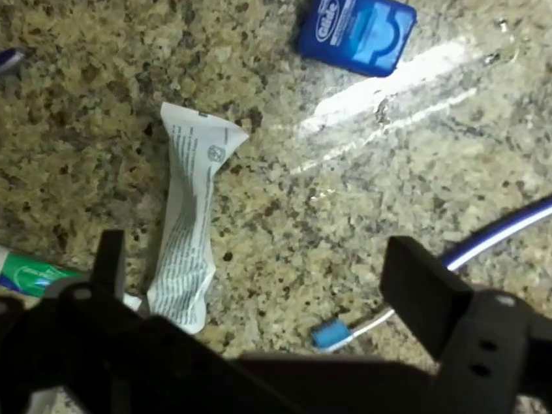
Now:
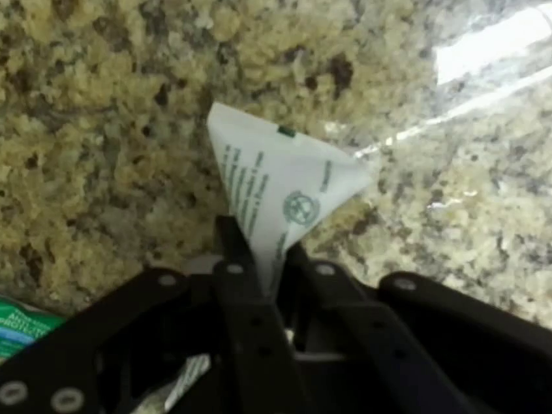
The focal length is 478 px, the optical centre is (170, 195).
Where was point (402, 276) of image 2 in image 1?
on the gripper
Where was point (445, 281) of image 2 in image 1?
[320, 244]
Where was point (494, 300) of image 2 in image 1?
[348, 256]
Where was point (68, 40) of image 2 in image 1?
[91, 94]
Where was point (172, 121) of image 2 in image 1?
[154, 145]
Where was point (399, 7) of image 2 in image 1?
[287, 81]
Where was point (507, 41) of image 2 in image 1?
[346, 102]
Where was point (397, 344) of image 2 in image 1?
on the gripper
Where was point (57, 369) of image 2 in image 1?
on the gripper
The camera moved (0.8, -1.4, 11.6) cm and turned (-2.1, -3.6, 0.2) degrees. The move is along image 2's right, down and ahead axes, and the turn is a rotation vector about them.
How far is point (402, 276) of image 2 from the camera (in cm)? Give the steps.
Same point in image 1: it moves with the camera, so can't triangulate
Depth by eye ~ 12.3 cm
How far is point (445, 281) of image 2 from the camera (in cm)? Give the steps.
Same point in image 1: (320, 244)
Lens distortion: small
With the camera's turn undone = (320, 244) rotated by (2.1, 3.6, -0.2) degrees = (353, 227)
Parallax in x = 353 - 445 = -92 px
Pixels from centre = 353 - 170 = 183 px
Depth = (focal length * move right - pixels from centre * move ahead) / parallax = (478 * 0.8 - 183 * 11.6) / (-92) = (382.4 - 2122.8) / (-92) = -1740.4 / (-92) = 18.9 cm
